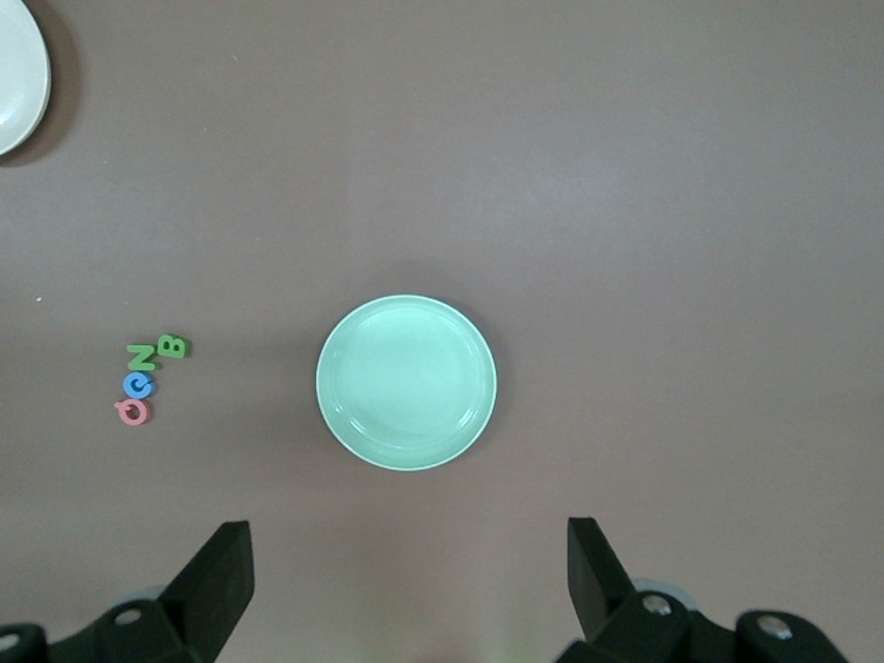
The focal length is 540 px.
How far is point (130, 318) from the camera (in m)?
0.61
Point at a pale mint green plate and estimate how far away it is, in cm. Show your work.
Pixel: (406, 379)
Edges: (316, 382), (495, 382)
Span in pixels = 495 - 316 = 179 px
Actual span ≈ 19.7 cm
Distance from the camera = focal length · actual span / span in pixels = 540 · 19.7 / 179 = 59.4 cm
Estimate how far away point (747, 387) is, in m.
0.60
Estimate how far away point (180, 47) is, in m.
0.57
